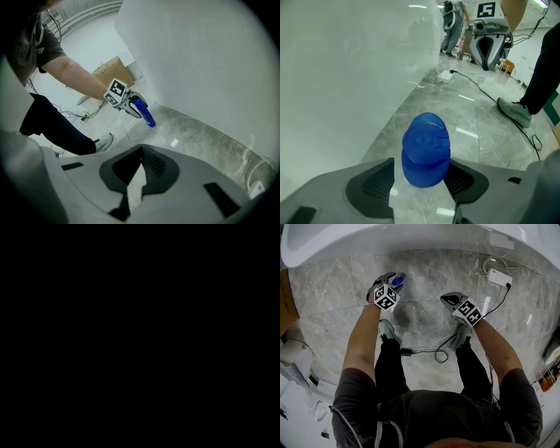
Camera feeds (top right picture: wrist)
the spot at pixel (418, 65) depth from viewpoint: 0.439 m
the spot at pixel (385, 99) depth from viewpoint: 0.245 m
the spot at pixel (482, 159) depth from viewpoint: 0.201 m
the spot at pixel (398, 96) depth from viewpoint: 0.317 m
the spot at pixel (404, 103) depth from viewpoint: 0.365 m
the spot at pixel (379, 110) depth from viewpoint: 0.229 m
